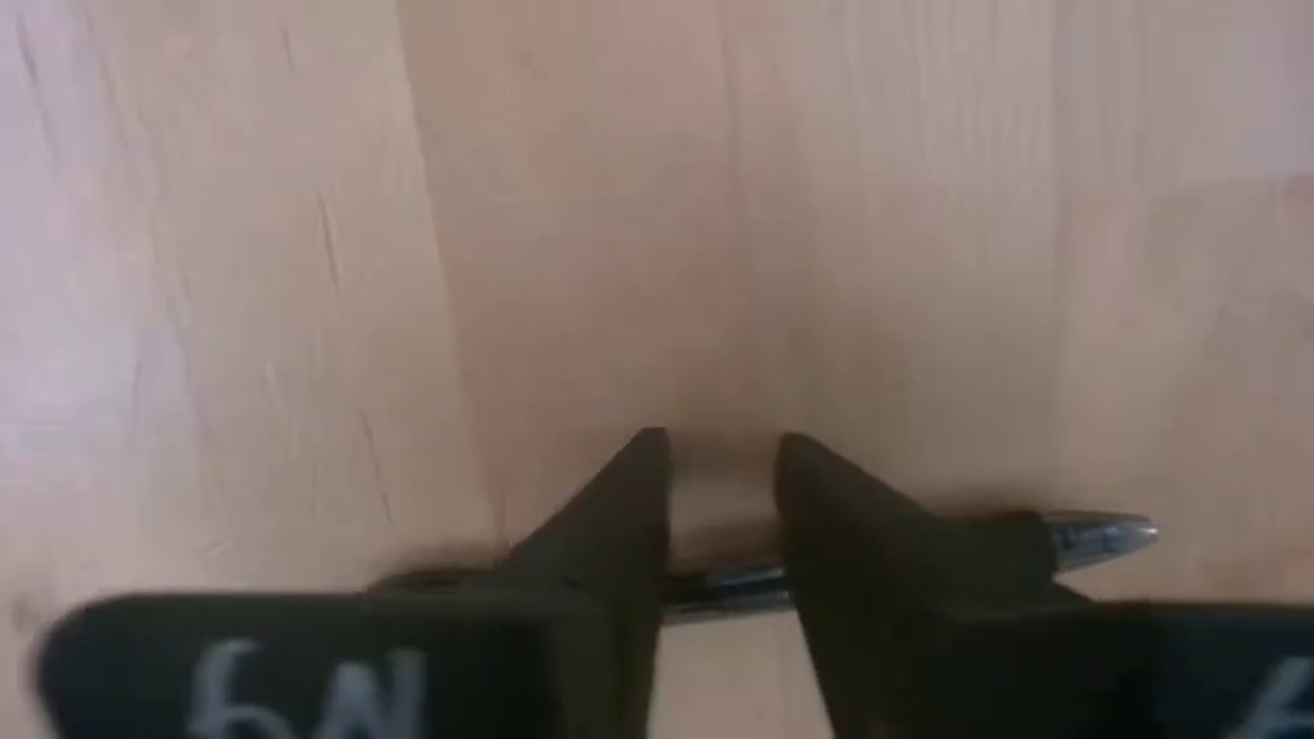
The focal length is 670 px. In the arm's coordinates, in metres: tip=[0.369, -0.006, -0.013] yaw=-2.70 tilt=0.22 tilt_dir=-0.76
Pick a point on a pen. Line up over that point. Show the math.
Pen: at (1101, 536)
Spot straight below the gripper: (718, 482)
Gap right in the image ≈ 0.056 m
Gap up in the image ≈ -0.004 m
Image right, in the arm's axes = (cos(yaw), sin(yaw)) = (cos(-2.70), sin(-2.70)) = (-0.904, -0.427)
Image up, in the arm's axes = (-sin(yaw), cos(yaw)) = (0.427, -0.904)
Move = gap right * image right + gap up * image up = 0.056 * (-0.904, -0.427) + (-0.004) * (0.427, -0.904) = (-0.052, -0.020) m
Target = tip + move = (0.369, -0.006) + (-0.052, -0.020) = (0.317, -0.026) m
Length of the move = sqrt((-0.052)^2 + (-0.020)^2) = 0.056 m
Lined up before the move (within 0.02 m)? 0.056 >= 0.02, so no
